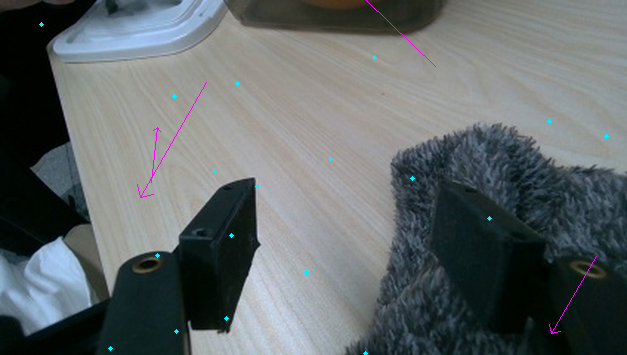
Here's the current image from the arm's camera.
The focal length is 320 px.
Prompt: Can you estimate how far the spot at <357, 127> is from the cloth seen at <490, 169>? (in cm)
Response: 9.1

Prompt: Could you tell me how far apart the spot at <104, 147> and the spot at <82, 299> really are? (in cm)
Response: 13.6

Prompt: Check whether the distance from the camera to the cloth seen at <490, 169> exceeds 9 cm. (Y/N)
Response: Y

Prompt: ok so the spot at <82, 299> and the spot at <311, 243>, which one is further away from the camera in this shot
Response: spot at <82, 299>

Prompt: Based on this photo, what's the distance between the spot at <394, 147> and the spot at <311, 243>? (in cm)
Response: 7.1

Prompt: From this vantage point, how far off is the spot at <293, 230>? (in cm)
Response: 17.3

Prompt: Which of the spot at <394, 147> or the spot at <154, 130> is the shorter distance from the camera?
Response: spot at <394, 147>

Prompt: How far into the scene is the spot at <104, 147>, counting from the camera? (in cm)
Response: 27.2

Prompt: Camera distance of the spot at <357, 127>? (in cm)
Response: 19.8

